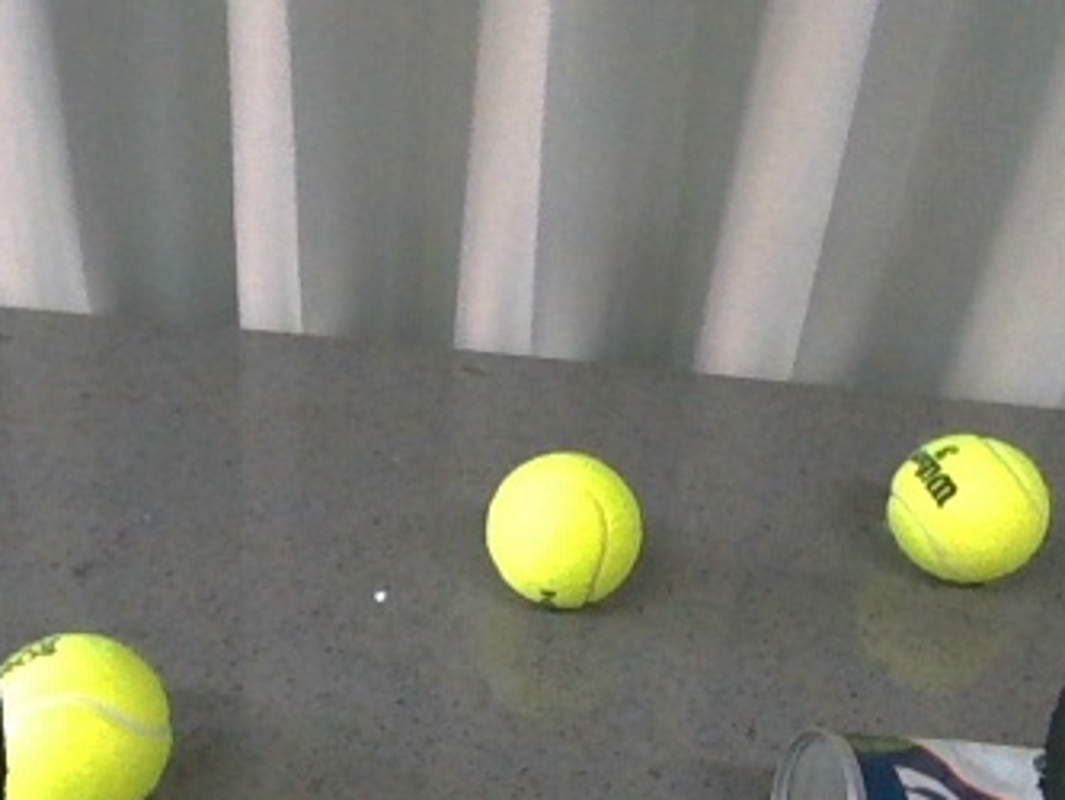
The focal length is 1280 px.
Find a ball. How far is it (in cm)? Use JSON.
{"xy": [970, 507], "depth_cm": 55.8}
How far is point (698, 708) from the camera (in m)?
0.510
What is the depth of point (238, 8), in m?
0.671
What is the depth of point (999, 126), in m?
0.676
